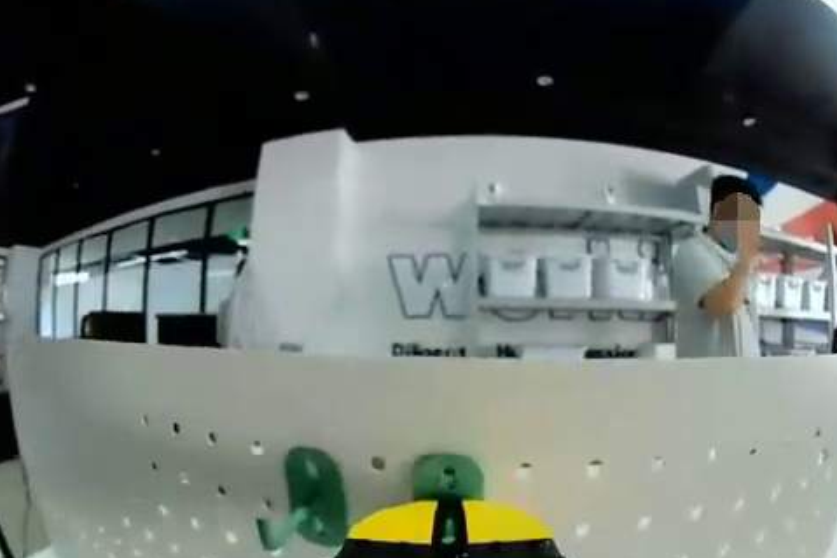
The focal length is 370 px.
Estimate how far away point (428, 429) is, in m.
0.121
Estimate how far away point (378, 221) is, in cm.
263.6
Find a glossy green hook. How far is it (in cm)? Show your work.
Position in the image: (449, 478)
Endpoints: (409, 475), (483, 475)
Size in the image = 483 - 409 = 74 px
Physical size ~ 2.5 cm
Distance from the camera = focal length * physical size / size in the image = 370 * 2.5 / 74 = 12.5 cm
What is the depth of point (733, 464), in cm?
11.2
